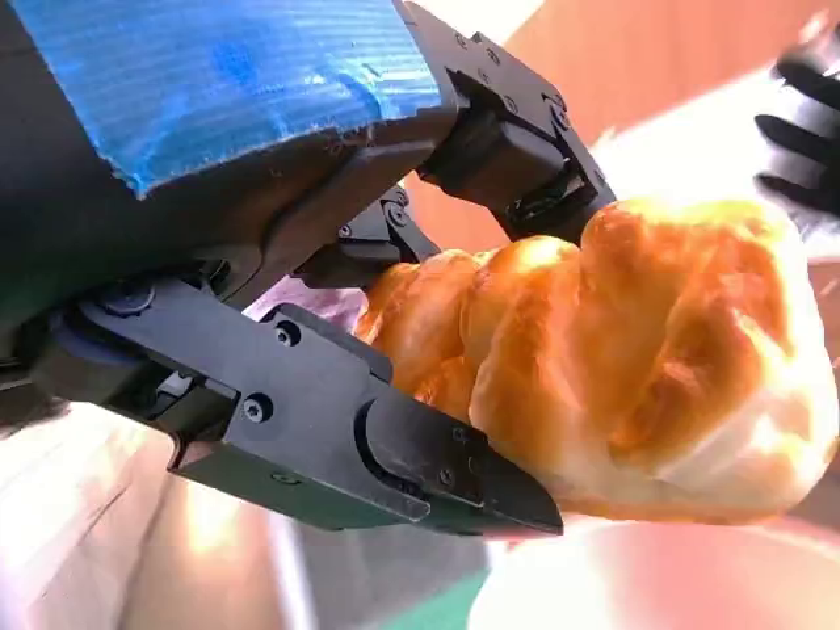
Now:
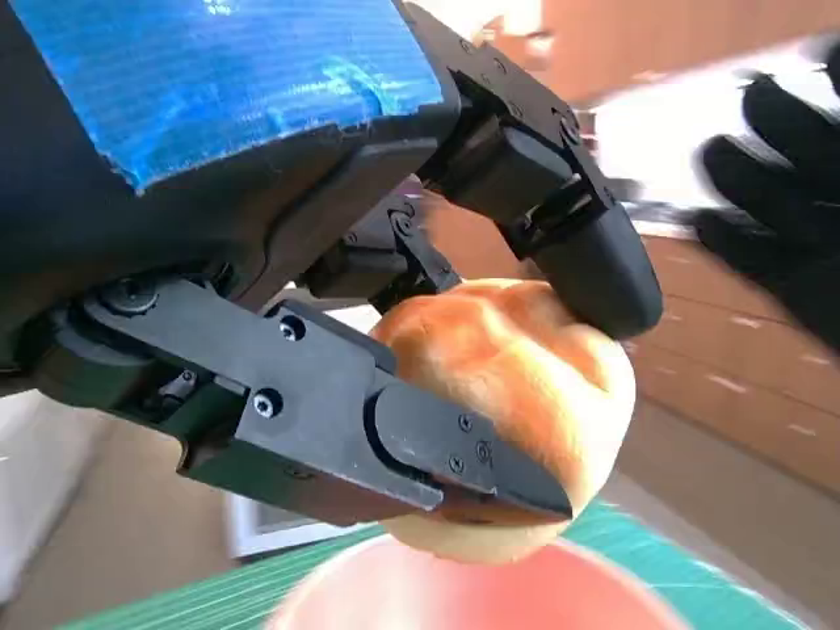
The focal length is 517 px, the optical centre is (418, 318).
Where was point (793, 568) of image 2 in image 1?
out of view
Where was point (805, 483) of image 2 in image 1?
out of view
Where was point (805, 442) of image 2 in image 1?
out of view
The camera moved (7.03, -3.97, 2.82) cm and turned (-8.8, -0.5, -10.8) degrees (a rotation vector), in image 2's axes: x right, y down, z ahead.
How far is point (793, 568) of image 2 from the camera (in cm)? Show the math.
In image 1: out of view, so can't triangulate
Depth by eye ≈ 133.6 cm
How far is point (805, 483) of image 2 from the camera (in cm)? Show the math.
In image 1: out of view, so can't triangulate
Depth by eye ≈ 173.9 cm
